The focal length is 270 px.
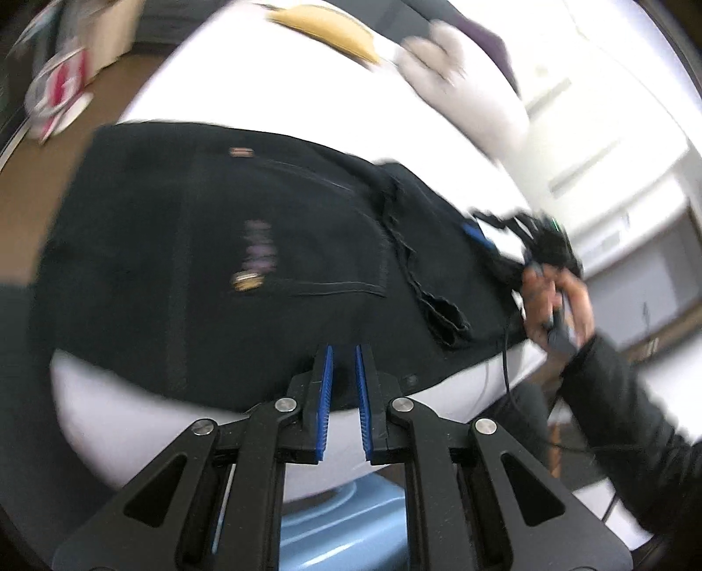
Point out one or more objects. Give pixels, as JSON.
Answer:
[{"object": "black pants", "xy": [210, 263]}, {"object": "raw hem", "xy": [438, 307]}, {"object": "white bed", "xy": [438, 145]}]

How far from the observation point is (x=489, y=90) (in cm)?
87.3
